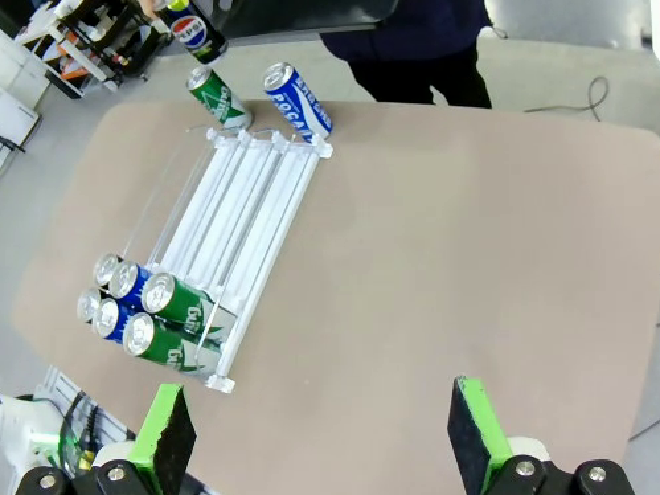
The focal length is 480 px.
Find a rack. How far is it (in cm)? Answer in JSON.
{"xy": [220, 240], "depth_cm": 71.6}
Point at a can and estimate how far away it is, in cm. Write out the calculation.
Position in the image: (285, 88)
Opposite edges: (281, 114), (311, 91)
Span in the image = √((311 - 281)² + (114 - 91)²) = 38 px
Actual span ≈ 5.3 cm
Distance = focal length · actual span / span in the image = 480 · 5.3 / 38 = 66.9 cm
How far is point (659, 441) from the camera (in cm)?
101.9
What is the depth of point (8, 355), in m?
2.40
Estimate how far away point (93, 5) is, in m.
2.65
